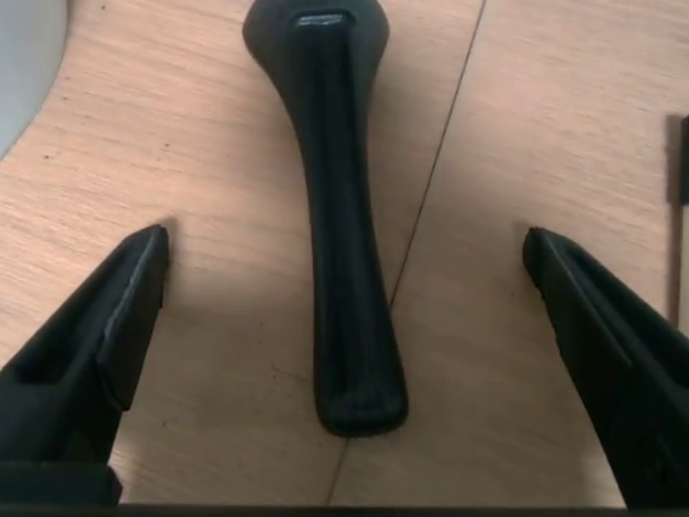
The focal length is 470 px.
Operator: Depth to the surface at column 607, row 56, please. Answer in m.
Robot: 0.156 m
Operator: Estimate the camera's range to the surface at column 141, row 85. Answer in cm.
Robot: 14.9 cm
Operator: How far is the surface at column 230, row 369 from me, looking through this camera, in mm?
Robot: 128 mm
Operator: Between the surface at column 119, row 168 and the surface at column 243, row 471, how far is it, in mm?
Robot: 97 mm
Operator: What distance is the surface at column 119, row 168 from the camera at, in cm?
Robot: 14.2 cm
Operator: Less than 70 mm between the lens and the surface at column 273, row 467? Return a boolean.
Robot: false
